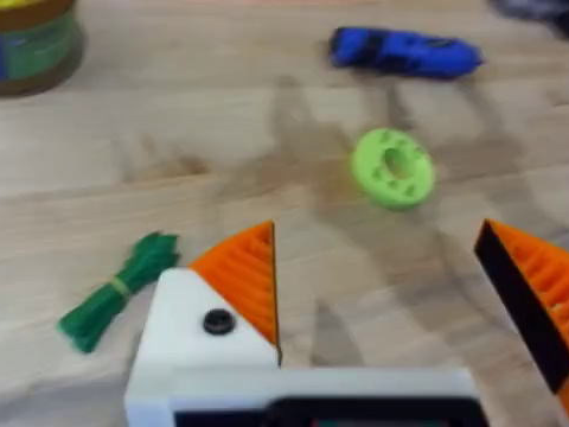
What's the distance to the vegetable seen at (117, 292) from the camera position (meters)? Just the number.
0.292
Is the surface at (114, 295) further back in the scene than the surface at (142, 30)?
no
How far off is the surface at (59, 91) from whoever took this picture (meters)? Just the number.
0.361
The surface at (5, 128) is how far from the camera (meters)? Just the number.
0.332
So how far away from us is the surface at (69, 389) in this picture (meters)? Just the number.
0.280
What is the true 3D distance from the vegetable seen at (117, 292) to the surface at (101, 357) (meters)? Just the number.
0.047
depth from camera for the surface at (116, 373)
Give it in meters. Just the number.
0.294
